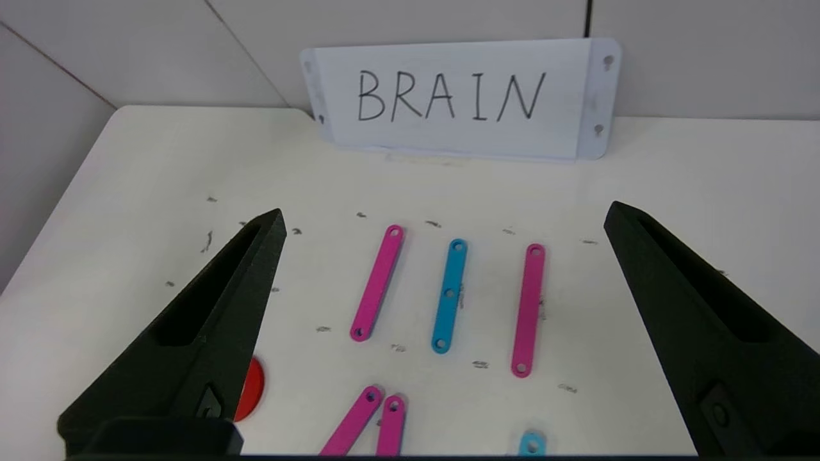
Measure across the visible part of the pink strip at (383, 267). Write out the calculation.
Physical size ≈ 13.1 cm
Edge pixels: (357, 341), (399, 226)
Apparent size = √((399 - 357)² + (341 - 226)²) = 122 px
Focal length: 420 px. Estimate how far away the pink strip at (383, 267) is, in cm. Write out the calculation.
Distance from the camera = focal length · physical size / apparent size = 420 · 13.1 / 122 = 45.1 cm
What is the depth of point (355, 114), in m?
0.51
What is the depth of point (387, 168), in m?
0.51
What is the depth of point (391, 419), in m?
0.38
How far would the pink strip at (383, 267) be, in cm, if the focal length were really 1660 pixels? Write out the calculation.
Distance from the camera = focal length · physical size / apparent size = 1660 · 13.1 / 122 = 178.2 cm
